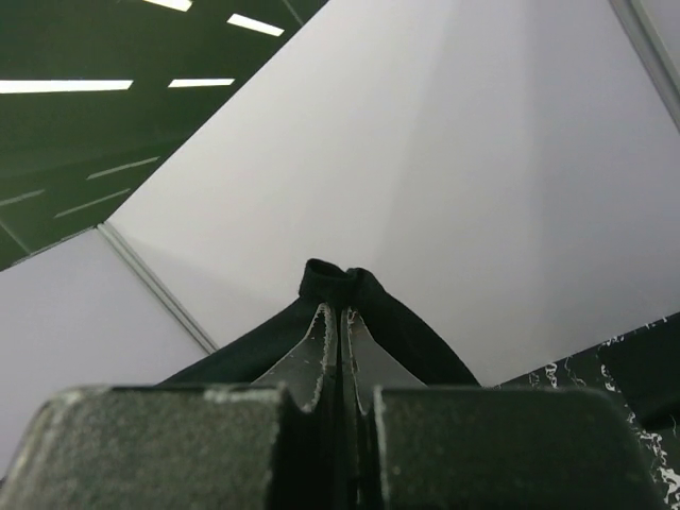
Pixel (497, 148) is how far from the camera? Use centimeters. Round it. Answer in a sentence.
Along the camera's viewing axis, pixel (497, 148) is 81 cm out.
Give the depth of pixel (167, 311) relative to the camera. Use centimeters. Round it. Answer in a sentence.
As far as I can tell, pixel (167, 311) is 114 cm from the camera.
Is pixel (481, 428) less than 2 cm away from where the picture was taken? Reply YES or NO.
NO
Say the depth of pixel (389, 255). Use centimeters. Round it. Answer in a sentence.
Measured from the camera, pixel (389, 255) is 96 cm away.
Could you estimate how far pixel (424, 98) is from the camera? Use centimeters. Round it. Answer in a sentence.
From the lens, pixel (424, 98) is about 81 cm away.
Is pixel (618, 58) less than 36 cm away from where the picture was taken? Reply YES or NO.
NO
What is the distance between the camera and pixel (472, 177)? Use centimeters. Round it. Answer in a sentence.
Along the camera's viewing axis, pixel (472, 177) is 85 cm out.
